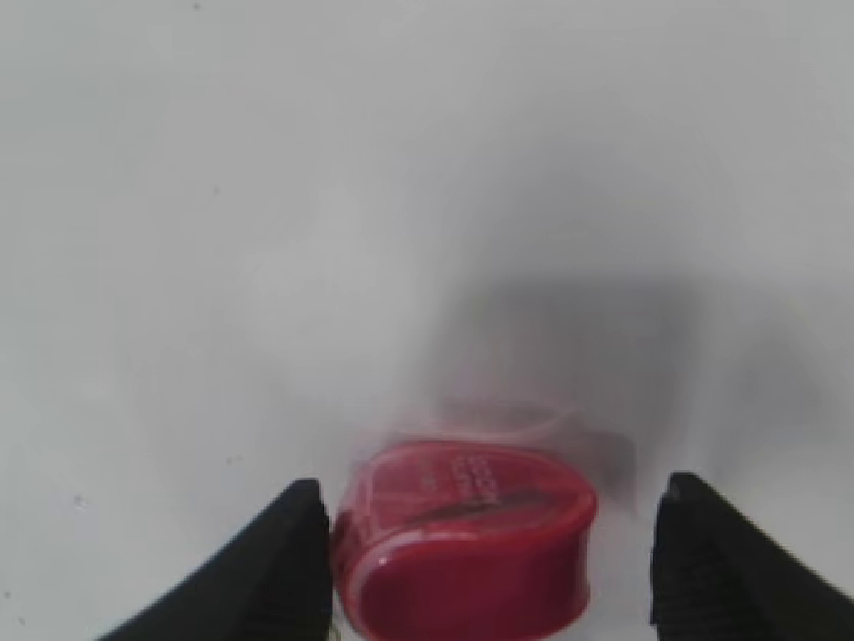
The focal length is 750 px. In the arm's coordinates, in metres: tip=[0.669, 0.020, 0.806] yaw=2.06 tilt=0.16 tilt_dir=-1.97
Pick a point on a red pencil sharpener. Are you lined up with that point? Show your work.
Red pencil sharpener: pixel (464, 544)
Going straight down, the gripper lands at: (487, 497)
Error right in the picture ≈ -0.002 m
Error up in the picture ≈ 0.002 m
Picture right, in the arm's axes = (cos(yaw), sin(yaw)) = (cos(2.06), sin(2.06)) = (-0.470, 0.883)
Picture up, in the arm's axes = (-sin(yaw), cos(yaw)) = (-0.883, -0.470)
Move = error right × picture right + error up × picture up = -0.002 × (-0.470, 0.883) + 0.002 × (-0.883, -0.470) = (-0.001, -0.003) m
New position = tip + move = (0.669, 0.020) + (-0.001, -0.003) = (0.668, 0.017) m
Length of the move = √((-0.001)² + (-0.003)²) = 0.003 m
Lined up (within 0.02 m)? 0.003 < 0.02, so yes
